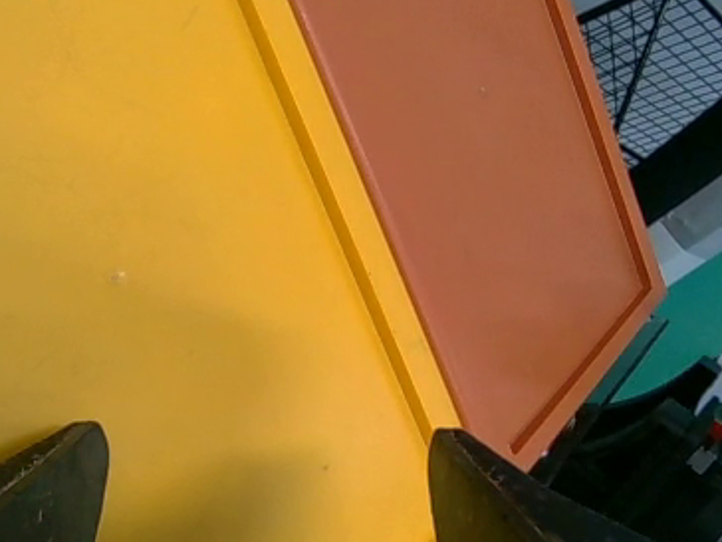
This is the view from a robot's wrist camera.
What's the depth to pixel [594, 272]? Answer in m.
Pixel [594, 272] sits about 0.300 m away.
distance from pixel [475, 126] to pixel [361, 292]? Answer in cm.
Just about 8.4 cm.
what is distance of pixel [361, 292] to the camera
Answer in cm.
About 19.8 cm.
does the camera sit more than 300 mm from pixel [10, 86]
No.
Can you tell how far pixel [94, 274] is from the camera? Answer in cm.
Pixel [94, 274] sits about 14.6 cm away.
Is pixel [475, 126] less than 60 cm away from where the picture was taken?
Yes.
